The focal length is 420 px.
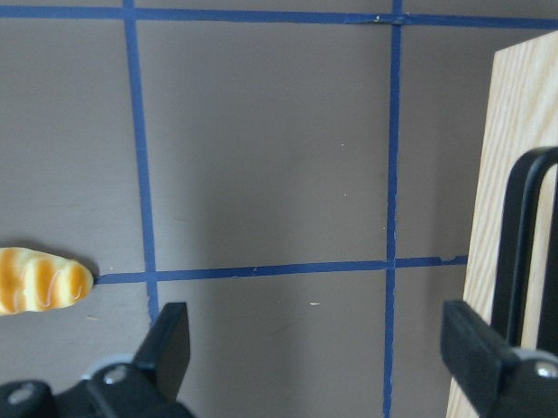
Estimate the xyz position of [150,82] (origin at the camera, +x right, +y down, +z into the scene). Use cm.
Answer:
(-11.5, -11.3, 37.7)

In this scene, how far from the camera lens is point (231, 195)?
1.317 feet

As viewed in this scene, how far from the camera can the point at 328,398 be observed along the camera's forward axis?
0.448m

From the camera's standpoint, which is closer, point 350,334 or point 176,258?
point 176,258

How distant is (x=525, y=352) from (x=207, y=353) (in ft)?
1.162

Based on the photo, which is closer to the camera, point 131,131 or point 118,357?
point 131,131

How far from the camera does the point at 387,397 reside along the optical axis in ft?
1.497

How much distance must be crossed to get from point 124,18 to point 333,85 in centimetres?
19.3

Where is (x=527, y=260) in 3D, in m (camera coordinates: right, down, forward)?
(0.107, 0.022, 0.180)

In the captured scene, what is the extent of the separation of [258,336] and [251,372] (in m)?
0.040

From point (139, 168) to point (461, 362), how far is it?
32.9 centimetres

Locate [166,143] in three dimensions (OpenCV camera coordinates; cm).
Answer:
(-10.3, -6.0, 38.7)

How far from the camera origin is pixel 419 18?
0.394 meters

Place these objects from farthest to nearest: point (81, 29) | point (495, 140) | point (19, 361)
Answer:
point (19, 361) > point (81, 29) > point (495, 140)

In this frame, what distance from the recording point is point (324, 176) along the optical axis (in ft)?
1.339

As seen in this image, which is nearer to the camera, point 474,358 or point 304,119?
point 474,358

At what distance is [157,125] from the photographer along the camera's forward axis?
384 mm

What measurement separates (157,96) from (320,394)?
1.119 feet

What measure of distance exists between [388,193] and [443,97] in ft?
0.351

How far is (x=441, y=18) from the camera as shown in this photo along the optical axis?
397 millimetres

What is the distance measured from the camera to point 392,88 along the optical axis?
1.318 ft

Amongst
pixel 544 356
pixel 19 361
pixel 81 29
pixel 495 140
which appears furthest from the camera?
pixel 19 361

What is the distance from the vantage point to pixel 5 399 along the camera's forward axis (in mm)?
90
